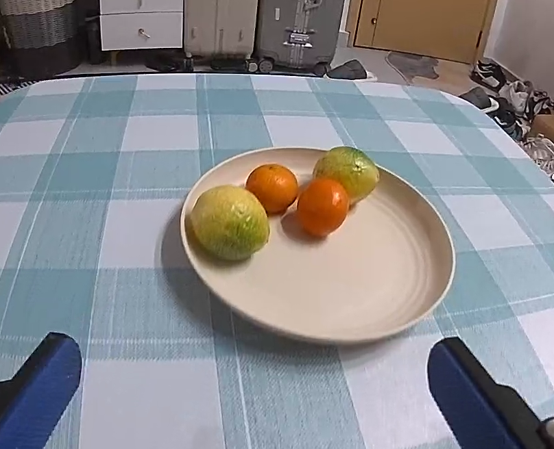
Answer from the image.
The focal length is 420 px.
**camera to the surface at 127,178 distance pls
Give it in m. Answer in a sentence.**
Relative to the camera, the surface at 127,178 sits at a depth of 0.430 m.

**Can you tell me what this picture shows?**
A table in a room holds a round plate with some orange and yellow-green fruits, with suitcases, drawers and shoes in the background.

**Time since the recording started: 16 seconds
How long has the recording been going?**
The recording has been going for 16 seconds.

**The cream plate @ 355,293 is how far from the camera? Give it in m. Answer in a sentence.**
The range from the camera to the cream plate @ 355,293 is 0.348 m.

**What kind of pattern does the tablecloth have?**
The tablecloth has a checked pattern.

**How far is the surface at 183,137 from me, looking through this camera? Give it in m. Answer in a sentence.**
Relative to the camera, the surface at 183,137 sits at a depth of 0.503 m.

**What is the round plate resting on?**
The plate is resting on a table covered with a cloth.

